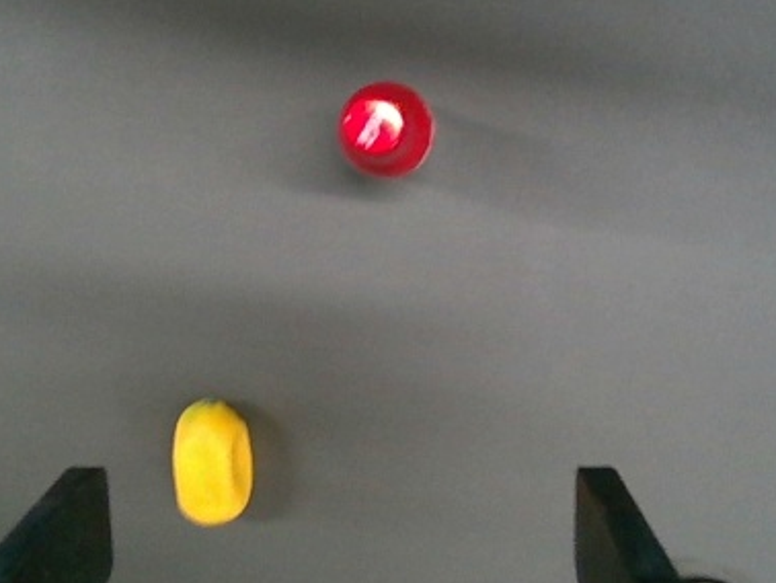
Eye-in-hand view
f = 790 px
I'd like the real length of the lemon located at <212, 460>, please. In millimetres, please. Answer in a sentence. -> Lengthwise, the lemon located at <212, 460> comes in at around 82mm.
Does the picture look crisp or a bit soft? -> A bit soft
Could you check which is nearer to the camera, the thing located at <386, 126> or the lemon located at <212, 460>? Answer in a sentence. -> In this photo, of the thing located at <386, 126> and the lemon located at <212, 460>, the one closer to the camera is the thing located at <386, 126>.
What would you say the width of the lemon located at <212, 460> is in millimetres? Answer in a sentence. -> The real-world width of the lemon located at <212, 460> is close to 52mm.
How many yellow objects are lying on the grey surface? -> Just one
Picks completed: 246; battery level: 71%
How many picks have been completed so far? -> So far, 246 picks have been completed.
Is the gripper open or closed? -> The gripper is open, with its two dark fingers spread well apart.
